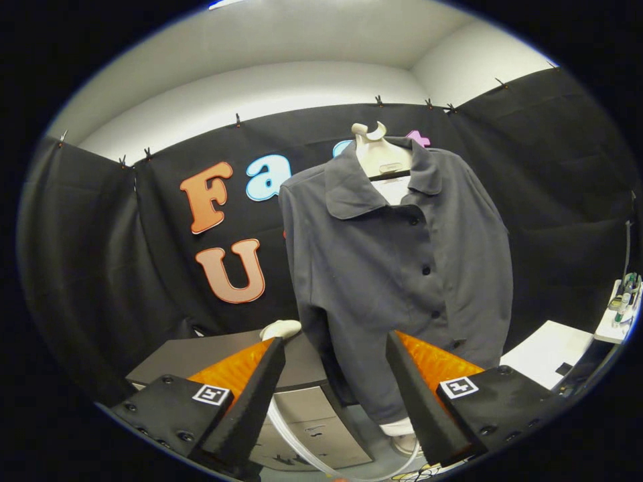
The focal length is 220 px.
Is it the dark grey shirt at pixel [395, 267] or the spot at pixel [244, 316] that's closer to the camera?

dark grey shirt at pixel [395, 267]

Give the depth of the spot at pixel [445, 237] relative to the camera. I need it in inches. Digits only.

13.5

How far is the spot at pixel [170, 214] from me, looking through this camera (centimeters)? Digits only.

87.8

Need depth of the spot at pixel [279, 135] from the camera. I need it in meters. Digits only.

0.960

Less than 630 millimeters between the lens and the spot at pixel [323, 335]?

yes

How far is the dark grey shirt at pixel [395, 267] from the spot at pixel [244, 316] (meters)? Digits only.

0.912

